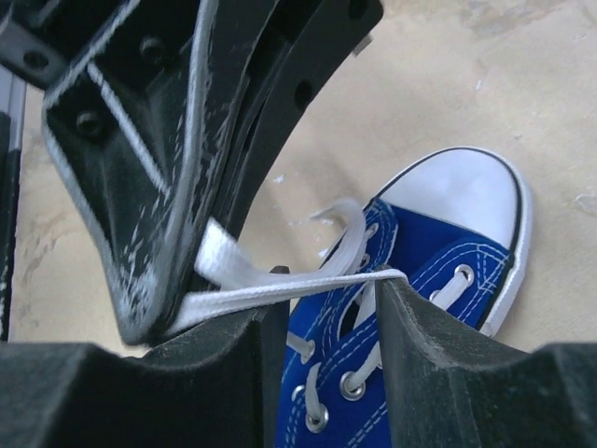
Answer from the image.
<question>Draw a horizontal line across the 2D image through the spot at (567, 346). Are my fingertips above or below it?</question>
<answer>Above</answer>
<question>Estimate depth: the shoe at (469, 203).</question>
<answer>Roughly 21.4 centimeters</answer>
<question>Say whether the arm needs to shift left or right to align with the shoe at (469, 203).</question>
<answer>Right</answer>
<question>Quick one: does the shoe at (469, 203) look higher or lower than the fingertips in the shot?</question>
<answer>Higher</answer>
